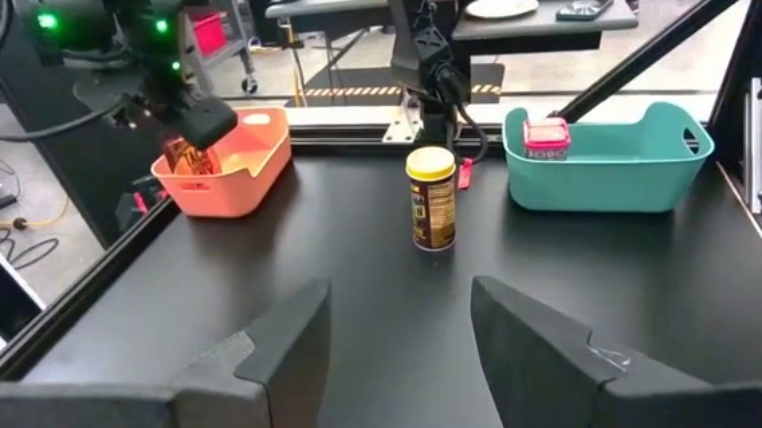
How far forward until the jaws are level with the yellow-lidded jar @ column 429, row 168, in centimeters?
About 33.1 cm

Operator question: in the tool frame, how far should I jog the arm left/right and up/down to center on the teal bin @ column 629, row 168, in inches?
10.3 in to the right and 1.9 in down

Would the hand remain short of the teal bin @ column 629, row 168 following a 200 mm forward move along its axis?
Yes

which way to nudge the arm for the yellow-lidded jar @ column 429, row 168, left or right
Right

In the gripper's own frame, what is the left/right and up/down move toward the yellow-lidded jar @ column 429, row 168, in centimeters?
5.5 cm to the right and 4.7 cm down

